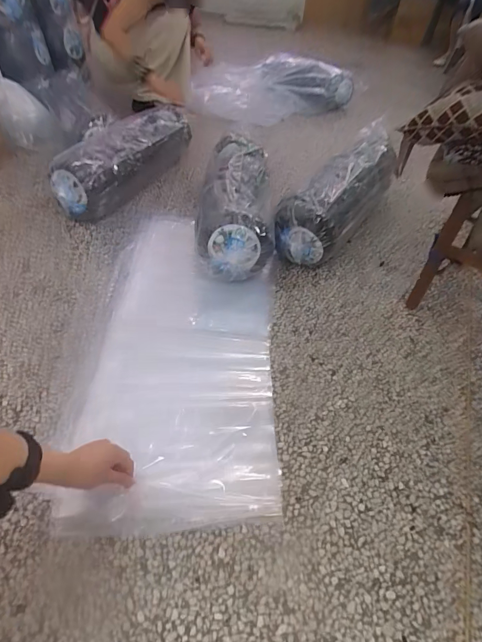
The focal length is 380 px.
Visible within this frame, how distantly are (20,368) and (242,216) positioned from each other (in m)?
0.558

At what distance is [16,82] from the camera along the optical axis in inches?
54.59

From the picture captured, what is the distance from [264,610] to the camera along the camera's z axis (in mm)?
507

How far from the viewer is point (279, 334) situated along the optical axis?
2.804ft

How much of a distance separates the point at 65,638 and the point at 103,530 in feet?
0.411

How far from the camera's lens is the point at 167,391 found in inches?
28.67

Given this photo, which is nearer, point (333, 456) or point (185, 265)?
point (333, 456)

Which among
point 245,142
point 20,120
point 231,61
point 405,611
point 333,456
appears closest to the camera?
point 405,611

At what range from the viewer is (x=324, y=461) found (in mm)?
654

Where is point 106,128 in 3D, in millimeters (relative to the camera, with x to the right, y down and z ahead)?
(-453, -651, 1278)

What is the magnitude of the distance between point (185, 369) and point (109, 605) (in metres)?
0.383

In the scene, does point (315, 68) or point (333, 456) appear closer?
point (333, 456)

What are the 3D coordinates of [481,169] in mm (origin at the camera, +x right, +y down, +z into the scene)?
(398, -252, 629)

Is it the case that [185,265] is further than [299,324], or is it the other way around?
[185,265]

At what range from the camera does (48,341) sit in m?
0.806

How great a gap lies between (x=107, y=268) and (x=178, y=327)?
0.950ft

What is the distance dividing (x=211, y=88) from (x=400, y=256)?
4.412 ft

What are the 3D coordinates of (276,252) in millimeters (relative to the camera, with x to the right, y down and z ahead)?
(98, -189, 1047)

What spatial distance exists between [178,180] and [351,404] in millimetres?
981

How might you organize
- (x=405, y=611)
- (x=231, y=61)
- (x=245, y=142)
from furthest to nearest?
(x=231, y=61)
(x=245, y=142)
(x=405, y=611)

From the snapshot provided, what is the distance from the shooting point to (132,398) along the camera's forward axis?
2.344 feet

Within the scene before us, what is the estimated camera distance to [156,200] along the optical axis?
1.267 m

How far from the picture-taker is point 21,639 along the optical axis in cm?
47.7
